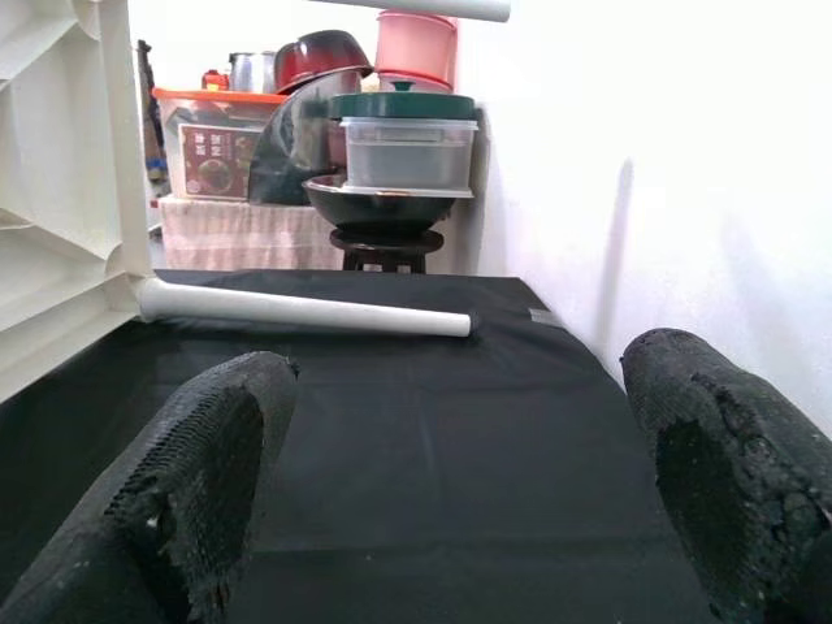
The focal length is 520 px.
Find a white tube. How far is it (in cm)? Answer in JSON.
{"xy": [163, 299], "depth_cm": 57.8}
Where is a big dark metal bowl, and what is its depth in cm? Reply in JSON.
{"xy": [394, 213], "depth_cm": 108.0}
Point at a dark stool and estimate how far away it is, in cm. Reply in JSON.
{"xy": [391, 252], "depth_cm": 115.2}
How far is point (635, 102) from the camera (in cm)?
49.1
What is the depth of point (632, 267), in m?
0.49
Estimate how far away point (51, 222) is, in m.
0.43
